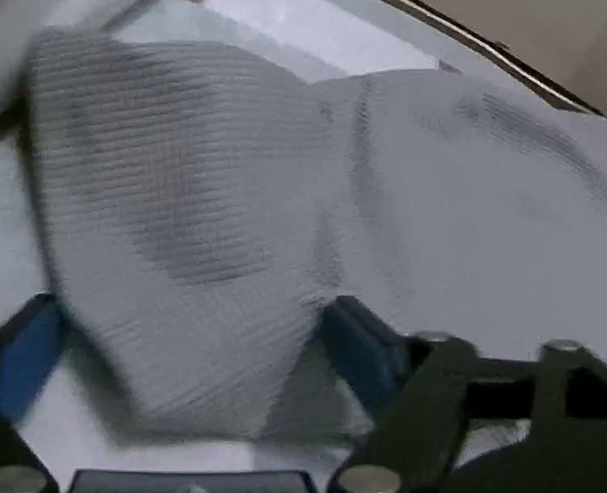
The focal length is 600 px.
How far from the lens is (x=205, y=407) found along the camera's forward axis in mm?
142

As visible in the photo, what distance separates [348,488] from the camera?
0.07m

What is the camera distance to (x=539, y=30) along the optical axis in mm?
423

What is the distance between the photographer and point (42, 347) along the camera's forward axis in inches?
4.95

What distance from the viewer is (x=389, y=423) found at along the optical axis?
0.278 feet

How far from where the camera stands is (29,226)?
0.16 metres

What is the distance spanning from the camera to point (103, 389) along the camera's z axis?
0.471ft

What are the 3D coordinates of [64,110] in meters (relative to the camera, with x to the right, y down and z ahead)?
(-0.069, -0.039, 0.162)

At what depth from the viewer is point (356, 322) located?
0.14 metres

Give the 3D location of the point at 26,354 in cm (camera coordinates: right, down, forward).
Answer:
(-5.7, 2.4, 11.6)

